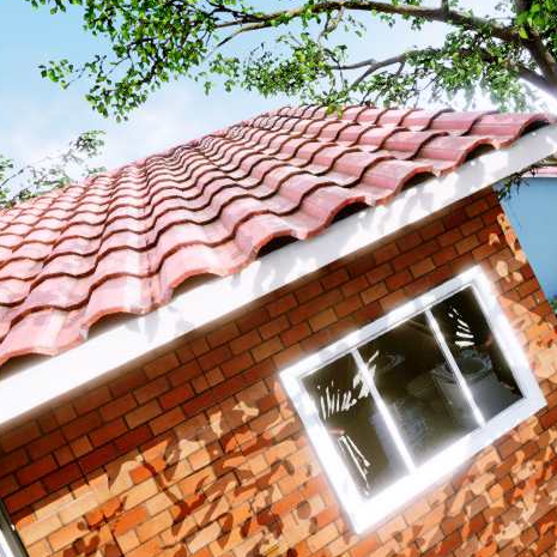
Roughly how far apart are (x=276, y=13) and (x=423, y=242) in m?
7.57

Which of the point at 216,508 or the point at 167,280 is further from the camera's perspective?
the point at 216,508

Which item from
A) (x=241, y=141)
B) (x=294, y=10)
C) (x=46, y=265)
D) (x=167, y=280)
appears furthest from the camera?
(x=294, y=10)

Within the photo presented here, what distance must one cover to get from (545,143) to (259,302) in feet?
8.42

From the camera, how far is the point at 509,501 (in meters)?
3.15

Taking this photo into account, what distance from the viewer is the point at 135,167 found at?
7.42 meters

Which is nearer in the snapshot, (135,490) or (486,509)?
(135,490)

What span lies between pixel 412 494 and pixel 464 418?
1.71 metres

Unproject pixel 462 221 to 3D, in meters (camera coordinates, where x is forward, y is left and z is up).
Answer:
(3.31, -1.68, 0.52)

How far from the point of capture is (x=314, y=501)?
2.99 meters

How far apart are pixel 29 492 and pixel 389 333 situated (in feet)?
20.1

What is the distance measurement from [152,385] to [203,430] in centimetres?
50

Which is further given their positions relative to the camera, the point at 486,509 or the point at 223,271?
the point at 486,509

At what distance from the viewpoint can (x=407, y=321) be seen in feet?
11.0

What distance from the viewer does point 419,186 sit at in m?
2.64

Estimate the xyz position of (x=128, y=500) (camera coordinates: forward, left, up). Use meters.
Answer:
(2.88, 1.04, -1.57)

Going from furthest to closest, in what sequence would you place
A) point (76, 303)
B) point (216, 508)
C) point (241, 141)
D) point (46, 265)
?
point (241, 141) > point (46, 265) > point (216, 508) > point (76, 303)

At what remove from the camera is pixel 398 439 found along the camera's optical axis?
3105 millimetres

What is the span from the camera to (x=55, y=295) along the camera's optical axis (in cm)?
281

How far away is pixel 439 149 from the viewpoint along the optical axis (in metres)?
2.85

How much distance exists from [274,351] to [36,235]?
319 centimetres

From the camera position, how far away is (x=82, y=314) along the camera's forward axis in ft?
8.53

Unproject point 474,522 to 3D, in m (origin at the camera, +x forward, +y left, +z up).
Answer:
(3.10, -1.66, -2.06)
